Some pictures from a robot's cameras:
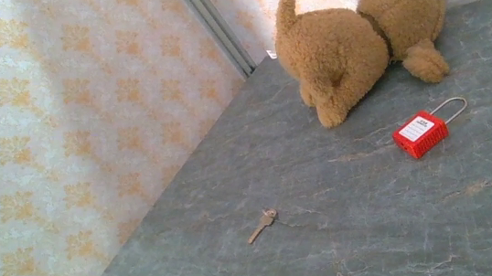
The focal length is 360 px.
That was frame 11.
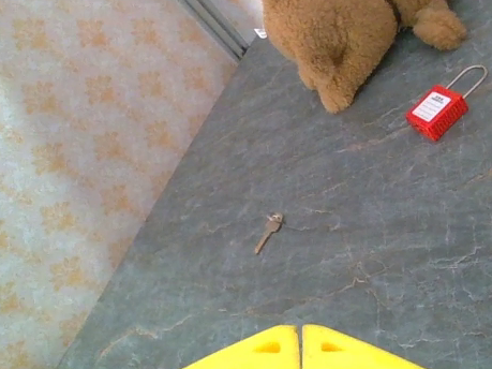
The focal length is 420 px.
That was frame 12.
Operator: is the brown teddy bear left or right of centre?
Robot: Right.
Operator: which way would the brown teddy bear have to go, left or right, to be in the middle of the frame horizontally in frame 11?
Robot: Left.
